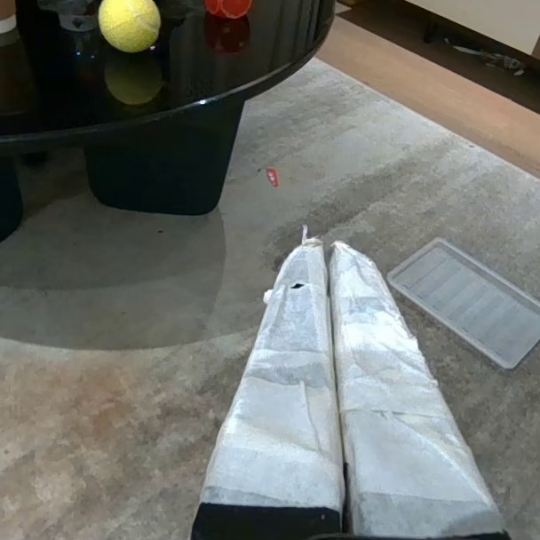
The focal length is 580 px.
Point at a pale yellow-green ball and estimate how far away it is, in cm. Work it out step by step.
Location: (130, 12)
Edges: (98, 20), (160, 20)
Size in pixels = 160 - 98 = 62 px
Actual size ≈ 6.5 cm
Distance = focal length * actual size / size in pixels = 580 * 6.5 / 62 = 60.8 cm
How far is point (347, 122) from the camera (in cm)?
143.1
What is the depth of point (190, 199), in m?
1.094
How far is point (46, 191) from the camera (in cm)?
112.3
